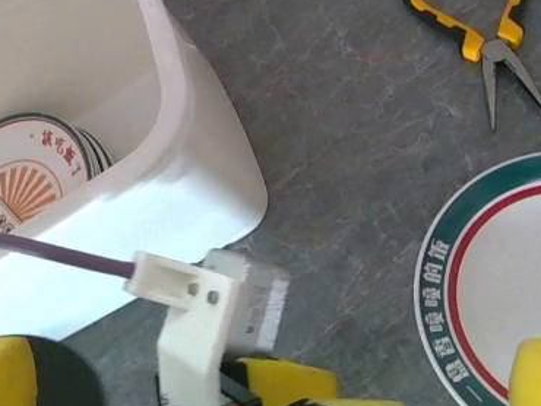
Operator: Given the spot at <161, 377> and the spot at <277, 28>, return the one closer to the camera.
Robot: The spot at <161, 377>
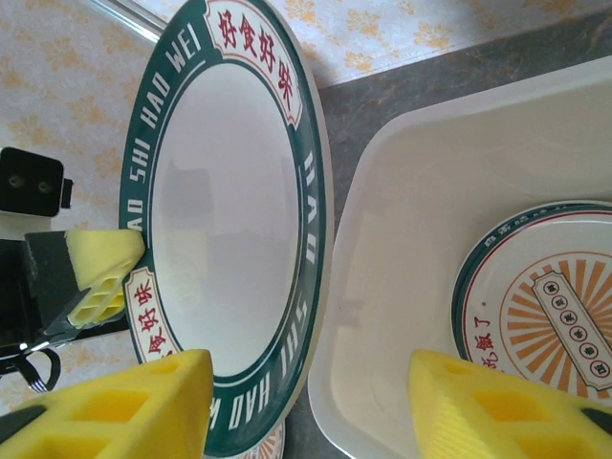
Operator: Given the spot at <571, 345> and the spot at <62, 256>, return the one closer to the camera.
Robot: The spot at <62, 256>
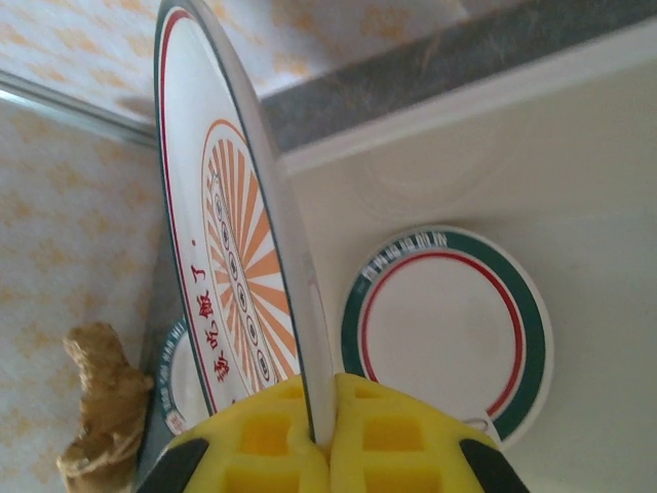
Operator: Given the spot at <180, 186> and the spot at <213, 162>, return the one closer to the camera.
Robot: The spot at <213, 162>
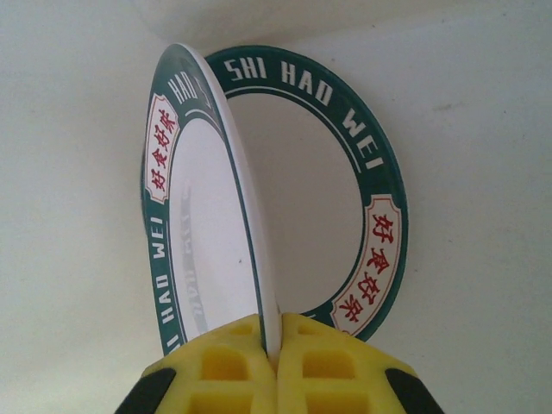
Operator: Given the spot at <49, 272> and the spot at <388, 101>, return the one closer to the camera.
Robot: The spot at <388, 101>
